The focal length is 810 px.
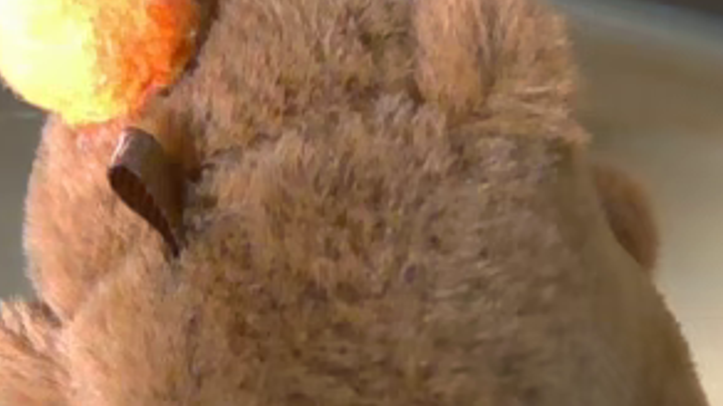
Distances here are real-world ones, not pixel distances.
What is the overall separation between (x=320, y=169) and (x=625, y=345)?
36 mm

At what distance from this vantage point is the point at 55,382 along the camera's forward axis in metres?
0.086

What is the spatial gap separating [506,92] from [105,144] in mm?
43

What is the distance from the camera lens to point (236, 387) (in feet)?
0.240

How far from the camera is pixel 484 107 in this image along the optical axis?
3.30 inches

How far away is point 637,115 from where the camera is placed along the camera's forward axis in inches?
10.36

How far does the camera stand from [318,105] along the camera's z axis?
0.273 ft

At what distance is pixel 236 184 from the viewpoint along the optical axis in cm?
8.0

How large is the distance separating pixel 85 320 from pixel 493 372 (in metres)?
0.042

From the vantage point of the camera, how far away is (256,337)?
74 millimetres

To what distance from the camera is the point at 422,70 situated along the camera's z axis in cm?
8.5

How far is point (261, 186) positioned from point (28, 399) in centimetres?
3.7

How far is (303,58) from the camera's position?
0.086 metres

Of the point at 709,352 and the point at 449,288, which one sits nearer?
the point at 449,288

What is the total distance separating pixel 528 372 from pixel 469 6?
0.129 feet

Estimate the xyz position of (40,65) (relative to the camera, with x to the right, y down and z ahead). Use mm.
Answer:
(-32, -14, 83)

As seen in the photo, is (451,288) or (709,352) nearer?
(451,288)

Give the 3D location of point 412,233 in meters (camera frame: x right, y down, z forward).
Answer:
(0.005, 0.003, 0.077)

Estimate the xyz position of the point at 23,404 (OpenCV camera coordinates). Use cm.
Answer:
(-3.8, 2.3, 8.9)

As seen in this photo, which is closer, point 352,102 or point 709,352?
point 352,102

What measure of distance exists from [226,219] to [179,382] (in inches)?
0.65
